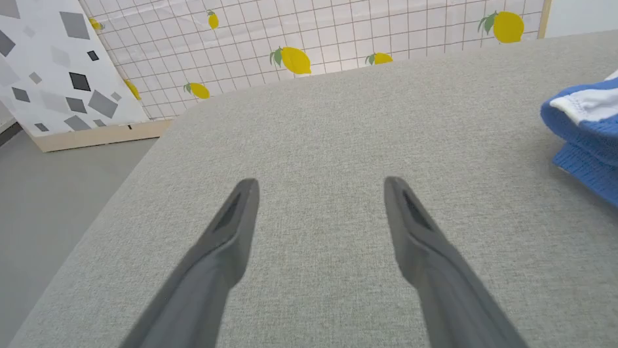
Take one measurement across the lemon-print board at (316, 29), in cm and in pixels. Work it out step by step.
Physical size ≈ 125.9 cm
Edge pixels: (94, 29), (539, 29)
Size in pixels = 539 - 94 = 445 px
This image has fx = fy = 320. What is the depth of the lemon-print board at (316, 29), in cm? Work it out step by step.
Depth = focal length * physical size / size in pixels = 320 * 125.9 / 445 = 90.5 cm
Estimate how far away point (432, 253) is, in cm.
7.9
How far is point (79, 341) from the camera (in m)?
0.218
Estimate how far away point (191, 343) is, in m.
0.060
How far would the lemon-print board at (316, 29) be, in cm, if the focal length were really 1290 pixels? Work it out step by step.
Depth = focal length * physical size / size in pixels = 1290 * 125.9 / 445 = 365.0 cm
